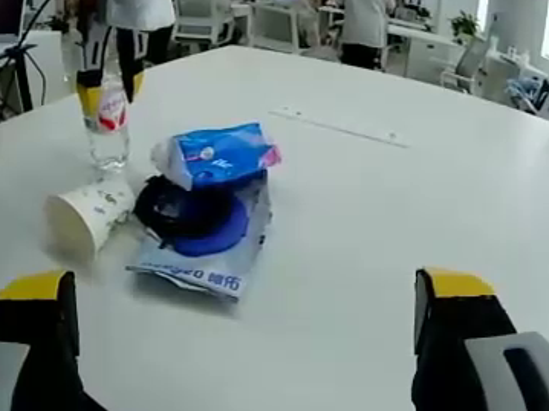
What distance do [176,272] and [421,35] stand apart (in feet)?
10.72

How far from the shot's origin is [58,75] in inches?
66.10

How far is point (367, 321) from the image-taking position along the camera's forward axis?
273mm

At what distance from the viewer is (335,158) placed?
51.6 cm

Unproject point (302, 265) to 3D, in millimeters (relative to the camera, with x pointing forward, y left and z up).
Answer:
(326, -28, -61)

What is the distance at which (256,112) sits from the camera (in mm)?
640

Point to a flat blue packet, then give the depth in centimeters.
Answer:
(199,249), 30.9 centimeters

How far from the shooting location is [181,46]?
9.450 ft

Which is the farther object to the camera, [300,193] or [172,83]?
[172,83]

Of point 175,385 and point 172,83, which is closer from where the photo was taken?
point 175,385

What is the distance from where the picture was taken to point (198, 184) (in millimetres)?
327

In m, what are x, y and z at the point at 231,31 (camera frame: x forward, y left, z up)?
(2.971, 0.426, 1.789)

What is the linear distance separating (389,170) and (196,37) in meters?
2.88

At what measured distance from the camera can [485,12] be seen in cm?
404.5

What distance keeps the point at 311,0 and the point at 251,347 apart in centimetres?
258.4

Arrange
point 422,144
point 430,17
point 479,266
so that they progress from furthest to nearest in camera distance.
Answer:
point 430,17, point 422,144, point 479,266

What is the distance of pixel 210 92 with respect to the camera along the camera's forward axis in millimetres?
720

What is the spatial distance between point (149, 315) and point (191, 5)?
3.06 meters

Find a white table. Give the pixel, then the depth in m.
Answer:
[482,217], 0.406 m
